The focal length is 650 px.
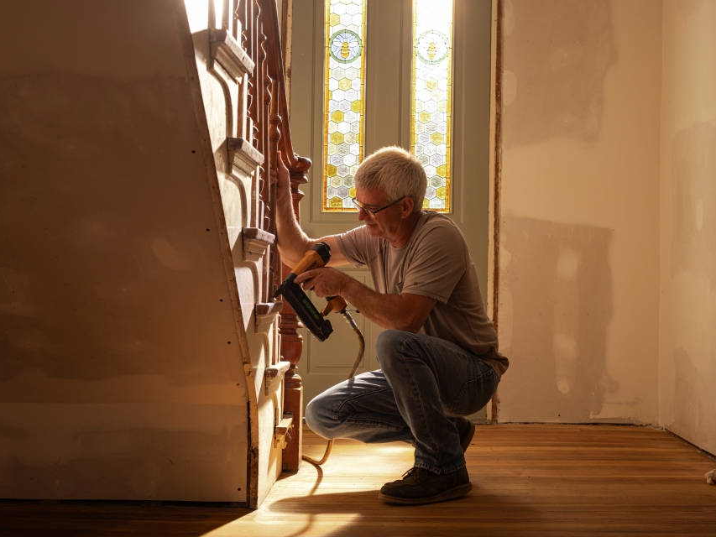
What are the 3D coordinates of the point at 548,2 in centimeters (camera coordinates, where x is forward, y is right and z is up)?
(328, 96, 134)

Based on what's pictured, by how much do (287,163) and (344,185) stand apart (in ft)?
4.18

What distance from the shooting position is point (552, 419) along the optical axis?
3210mm

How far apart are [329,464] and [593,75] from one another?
230 centimetres

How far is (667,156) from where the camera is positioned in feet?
10.4

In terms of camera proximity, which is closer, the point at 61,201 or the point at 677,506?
the point at 61,201

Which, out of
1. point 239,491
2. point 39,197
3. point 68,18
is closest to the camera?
point 68,18

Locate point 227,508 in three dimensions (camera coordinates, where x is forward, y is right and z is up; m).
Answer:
(1.75, -0.35, -0.64)

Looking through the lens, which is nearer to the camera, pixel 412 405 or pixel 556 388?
pixel 412 405

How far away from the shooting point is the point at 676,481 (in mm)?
2125

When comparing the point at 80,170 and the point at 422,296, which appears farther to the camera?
the point at 422,296

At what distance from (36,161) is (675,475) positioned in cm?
215

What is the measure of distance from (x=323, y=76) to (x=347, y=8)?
379 mm

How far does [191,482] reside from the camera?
5.80 feet

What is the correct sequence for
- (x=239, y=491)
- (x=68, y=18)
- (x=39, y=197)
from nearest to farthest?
(x=68, y=18), (x=39, y=197), (x=239, y=491)

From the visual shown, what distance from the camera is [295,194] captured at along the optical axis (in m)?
2.19

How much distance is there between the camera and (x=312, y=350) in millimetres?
3328

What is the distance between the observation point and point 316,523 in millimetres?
1642

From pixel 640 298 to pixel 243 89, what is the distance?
2.40m

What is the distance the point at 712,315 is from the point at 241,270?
2000 millimetres

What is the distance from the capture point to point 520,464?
2.34m

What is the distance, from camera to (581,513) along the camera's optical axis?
1.75m

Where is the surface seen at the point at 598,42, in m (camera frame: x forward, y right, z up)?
(3.25, 1.20, 1.13)
